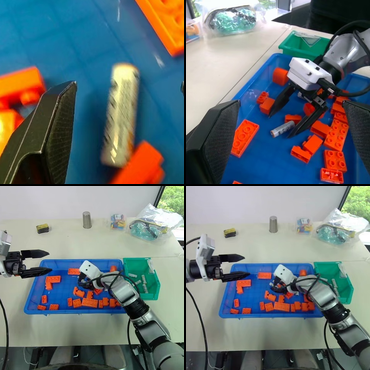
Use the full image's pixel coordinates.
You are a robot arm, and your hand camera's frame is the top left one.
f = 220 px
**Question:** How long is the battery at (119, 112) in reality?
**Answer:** approximately 0.053 meters

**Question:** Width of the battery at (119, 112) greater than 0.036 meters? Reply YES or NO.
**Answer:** NO

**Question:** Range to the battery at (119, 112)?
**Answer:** approximately 0.106 meters

